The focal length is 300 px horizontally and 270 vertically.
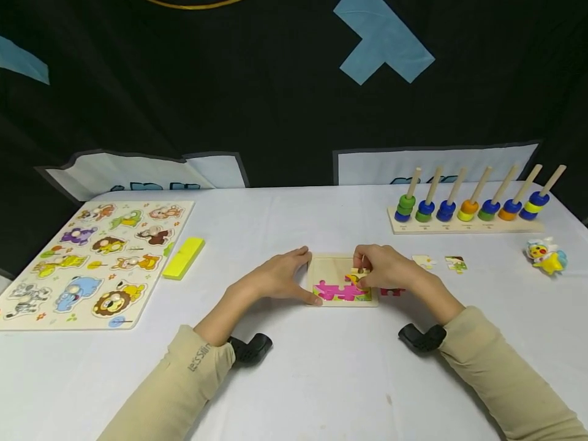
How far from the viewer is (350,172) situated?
63.2 centimetres

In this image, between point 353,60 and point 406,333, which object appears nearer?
point 406,333

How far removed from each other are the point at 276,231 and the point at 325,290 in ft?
0.552

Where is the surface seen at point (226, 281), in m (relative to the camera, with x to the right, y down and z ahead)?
(-0.107, 0.110, 0.492)

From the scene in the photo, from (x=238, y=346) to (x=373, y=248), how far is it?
0.223 metres

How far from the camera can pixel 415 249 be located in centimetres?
51.0

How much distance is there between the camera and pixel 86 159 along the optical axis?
62.1cm

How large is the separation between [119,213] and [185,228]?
0.148m

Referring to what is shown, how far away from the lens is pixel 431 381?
1.158ft

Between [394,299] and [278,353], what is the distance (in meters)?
0.187

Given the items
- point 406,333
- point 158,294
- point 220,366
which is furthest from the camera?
point 158,294

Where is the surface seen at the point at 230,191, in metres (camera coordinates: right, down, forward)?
(-0.140, -0.071, 0.679)

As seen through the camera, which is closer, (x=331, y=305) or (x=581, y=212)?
(x=331, y=305)

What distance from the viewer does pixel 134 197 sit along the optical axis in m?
0.676

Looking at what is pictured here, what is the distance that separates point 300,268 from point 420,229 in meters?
0.242

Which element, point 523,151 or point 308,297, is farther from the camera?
point 523,151

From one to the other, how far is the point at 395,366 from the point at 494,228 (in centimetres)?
35.3

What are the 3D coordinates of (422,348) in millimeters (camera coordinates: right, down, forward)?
(162, 181, 362)

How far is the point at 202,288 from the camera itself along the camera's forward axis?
0.485m

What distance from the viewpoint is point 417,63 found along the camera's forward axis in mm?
446

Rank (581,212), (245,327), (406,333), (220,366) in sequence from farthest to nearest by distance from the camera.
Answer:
(581,212), (245,327), (406,333), (220,366)

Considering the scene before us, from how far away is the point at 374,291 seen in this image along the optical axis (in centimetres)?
45.1

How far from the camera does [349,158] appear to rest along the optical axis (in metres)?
0.608
